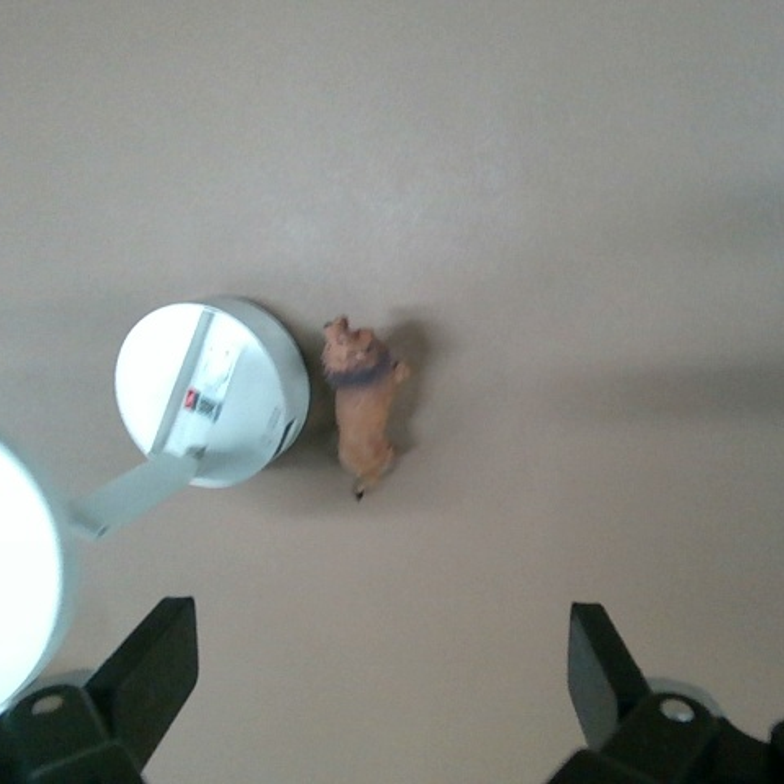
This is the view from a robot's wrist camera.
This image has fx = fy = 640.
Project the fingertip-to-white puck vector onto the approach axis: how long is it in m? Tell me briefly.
About 0.241 metres, forward only.

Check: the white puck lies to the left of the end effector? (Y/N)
Y.

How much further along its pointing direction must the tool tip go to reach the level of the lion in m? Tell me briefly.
Something like 0.177 metres.

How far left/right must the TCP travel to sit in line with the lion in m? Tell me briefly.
From here, 0.024 metres left.

